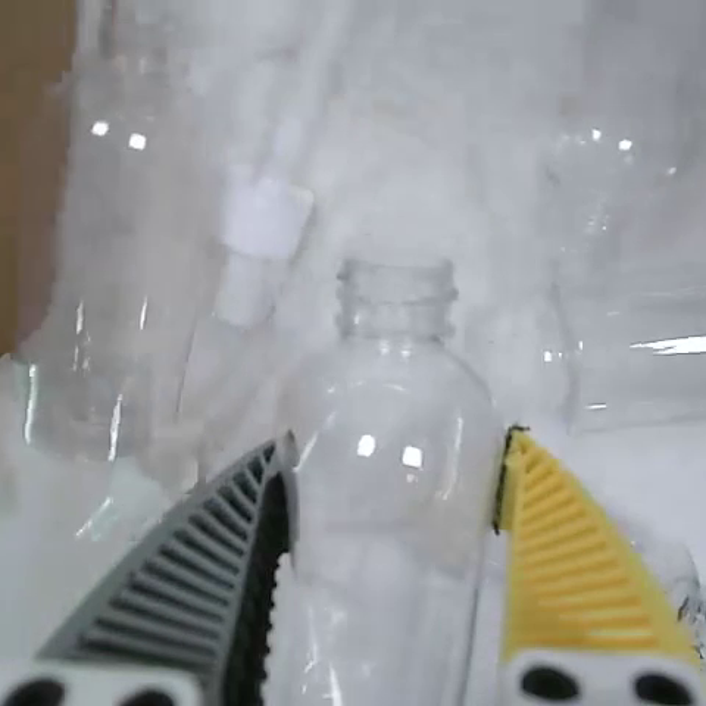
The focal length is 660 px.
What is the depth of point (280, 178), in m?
0.18
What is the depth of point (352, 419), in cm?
11.6
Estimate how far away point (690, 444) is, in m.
0.21
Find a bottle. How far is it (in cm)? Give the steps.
Pixel: (391, 419)
Endpoints: (297, 482), (494, 482)
Span in pixels = 494 − 297 = 197 px
Actual span ≈ 3.5 cm
Distance = focal length × actual span ÷ span in pixels = 660 × 3.5 ÷ 197 = 11.7 cm
